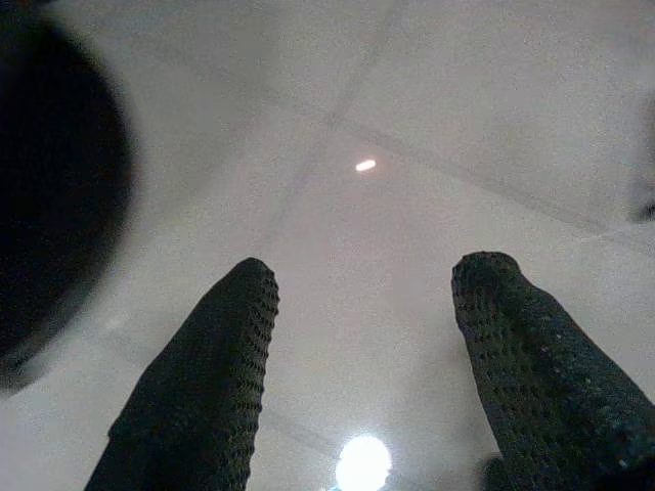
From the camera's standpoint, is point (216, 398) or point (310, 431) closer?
point (216, 398)

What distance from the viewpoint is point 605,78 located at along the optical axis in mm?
903

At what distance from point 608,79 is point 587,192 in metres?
0.29

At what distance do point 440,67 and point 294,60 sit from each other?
31.1 centimetres

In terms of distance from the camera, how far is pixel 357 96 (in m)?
0.85

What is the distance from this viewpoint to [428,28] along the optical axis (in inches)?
36.26

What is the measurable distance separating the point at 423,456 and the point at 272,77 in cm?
74.6

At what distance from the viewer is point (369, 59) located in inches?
34.74

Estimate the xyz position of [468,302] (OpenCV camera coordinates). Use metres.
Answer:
(0.031, 0.013, 0.096)

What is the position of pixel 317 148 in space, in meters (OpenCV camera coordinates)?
(-0.026, -0.185, 0.808)

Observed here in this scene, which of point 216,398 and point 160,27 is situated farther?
point 160,27

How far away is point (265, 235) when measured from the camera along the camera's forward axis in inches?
28.84

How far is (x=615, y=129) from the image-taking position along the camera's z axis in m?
0.87

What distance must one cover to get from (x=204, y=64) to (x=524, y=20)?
2.368 feet

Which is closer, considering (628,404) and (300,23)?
(628,404)

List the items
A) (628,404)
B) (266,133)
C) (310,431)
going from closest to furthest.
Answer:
(628,404), (310,431), (266,133)

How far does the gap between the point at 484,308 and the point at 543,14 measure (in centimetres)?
112.4

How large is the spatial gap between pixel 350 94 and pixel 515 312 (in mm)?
842

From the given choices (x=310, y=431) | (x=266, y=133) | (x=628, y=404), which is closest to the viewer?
(x=628, y=404)

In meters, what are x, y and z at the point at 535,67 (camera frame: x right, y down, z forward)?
(0.444, -0.386, 0.900)

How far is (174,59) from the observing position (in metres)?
0.86

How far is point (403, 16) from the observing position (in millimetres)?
928

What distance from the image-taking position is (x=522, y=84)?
882mm
